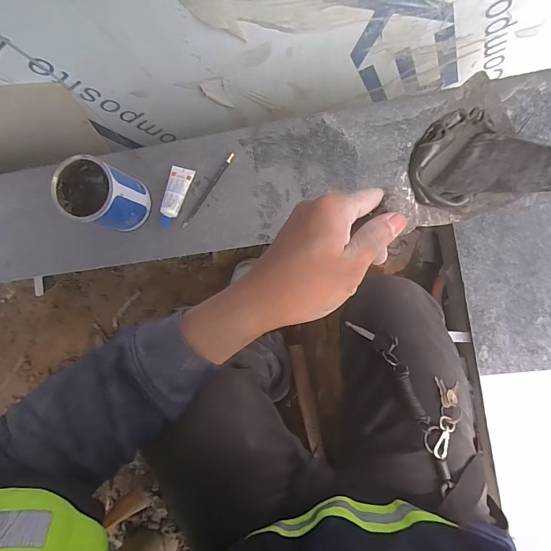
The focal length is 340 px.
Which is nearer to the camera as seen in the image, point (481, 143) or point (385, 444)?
point (481, 143)

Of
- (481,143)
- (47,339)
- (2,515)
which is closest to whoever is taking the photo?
(2,515)

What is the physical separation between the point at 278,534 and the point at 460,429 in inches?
11.12

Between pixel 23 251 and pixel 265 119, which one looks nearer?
pixel 23 251

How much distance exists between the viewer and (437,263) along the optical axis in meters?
0.700

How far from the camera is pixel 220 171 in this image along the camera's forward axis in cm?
62.7

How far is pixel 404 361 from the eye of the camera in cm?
45.7

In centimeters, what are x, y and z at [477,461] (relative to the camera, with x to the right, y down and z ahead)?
(25.0, 23.0, 42.4)

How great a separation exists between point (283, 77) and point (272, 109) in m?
0.113

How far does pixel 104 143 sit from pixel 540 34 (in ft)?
3.412

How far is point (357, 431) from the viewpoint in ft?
1.534

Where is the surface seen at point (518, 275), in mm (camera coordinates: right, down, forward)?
(394, 0, 556)

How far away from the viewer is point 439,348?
478 mm

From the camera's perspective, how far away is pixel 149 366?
22.5 centimetres

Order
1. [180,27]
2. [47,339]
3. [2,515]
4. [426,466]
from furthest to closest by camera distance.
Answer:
1. [47,339]
2. [180,27]
3. [426,466]
4. [2,515]

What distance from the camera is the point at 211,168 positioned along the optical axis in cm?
62.7

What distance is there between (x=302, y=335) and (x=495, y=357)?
1.174ft

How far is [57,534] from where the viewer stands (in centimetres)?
19.1

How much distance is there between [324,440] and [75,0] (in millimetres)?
919

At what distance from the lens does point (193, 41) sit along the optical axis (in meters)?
0.650

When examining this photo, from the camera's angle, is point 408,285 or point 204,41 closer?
point 408,285

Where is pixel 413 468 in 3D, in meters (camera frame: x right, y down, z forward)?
(0.174, 0.243, 0.431)

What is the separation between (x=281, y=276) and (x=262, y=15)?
0.613 metres
